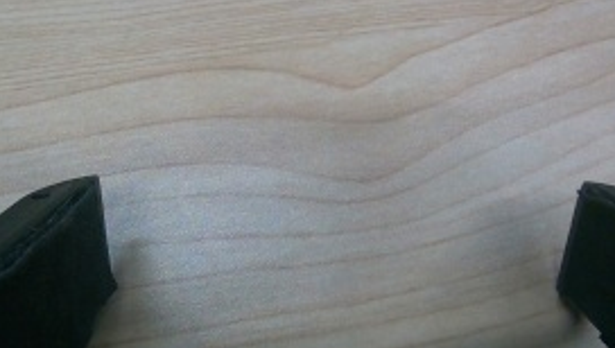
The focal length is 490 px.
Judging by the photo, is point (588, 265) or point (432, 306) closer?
point (588, 265)

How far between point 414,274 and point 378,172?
0.081ft

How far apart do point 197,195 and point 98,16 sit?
0.057m

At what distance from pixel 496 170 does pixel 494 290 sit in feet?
0.093

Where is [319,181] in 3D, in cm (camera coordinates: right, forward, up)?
(0.3, 11.4, -0.2)

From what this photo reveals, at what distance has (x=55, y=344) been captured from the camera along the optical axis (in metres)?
0.071

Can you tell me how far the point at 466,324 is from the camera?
10.4cm

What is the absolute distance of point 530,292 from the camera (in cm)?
10.8

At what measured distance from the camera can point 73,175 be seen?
0.111 metres

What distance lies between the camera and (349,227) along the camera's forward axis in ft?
0.363

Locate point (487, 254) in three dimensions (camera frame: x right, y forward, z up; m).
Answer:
(0.040, 0.110, -0.018)

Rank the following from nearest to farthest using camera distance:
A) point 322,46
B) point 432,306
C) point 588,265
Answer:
point 588,265 → point 432,306 → point 322,46

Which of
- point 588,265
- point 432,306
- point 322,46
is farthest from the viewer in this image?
point 322,46

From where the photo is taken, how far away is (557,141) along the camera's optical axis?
0.120 m

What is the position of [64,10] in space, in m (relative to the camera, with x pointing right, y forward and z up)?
(-0.064, 0.128, 0.043)

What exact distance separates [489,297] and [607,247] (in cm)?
3.4

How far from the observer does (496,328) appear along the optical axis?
4.12 inches

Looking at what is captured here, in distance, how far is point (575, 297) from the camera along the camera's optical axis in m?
0.086

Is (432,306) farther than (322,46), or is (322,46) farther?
(322,46)

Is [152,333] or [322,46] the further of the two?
[322,46]

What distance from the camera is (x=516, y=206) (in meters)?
0.115
